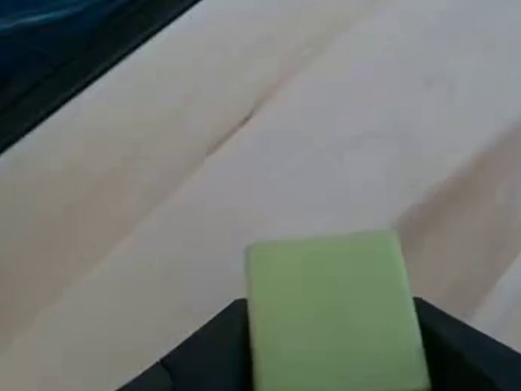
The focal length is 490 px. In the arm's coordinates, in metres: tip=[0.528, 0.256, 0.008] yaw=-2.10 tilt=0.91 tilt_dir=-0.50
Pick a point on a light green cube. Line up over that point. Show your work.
Light green cube: at (335, 337)
Going straight down, the gripper lands at: (335, 318)
Error right in the image ~ -0.001 m
Error up in the image ~ -0.011 m
Image right, in the arm's axes = (cos(yaw), sin(yaw)) = (cos(-2.10), sin(-2.10)) = (-0.505, -0.863)
Image up, in the arm's axes = (-sin(yaw), cos(yaw)) = (0.863, -0.505)
Move = error right * image right + error up * image up = -0.001 * (-0.505, -0.863) + (-0.011) * (0.863, -0.505) = (-0.009, 0.006) m
Goal = tip + move = (0.528, 0.256) + (-0.009, 0.006) = (0.519, 0.262) m
Length of the move = sqrt((-0.009)**2 + 0.006**2) = 0.011 m
Lined up already (within 0.02 m)? 0.011 < 0.02, so yes
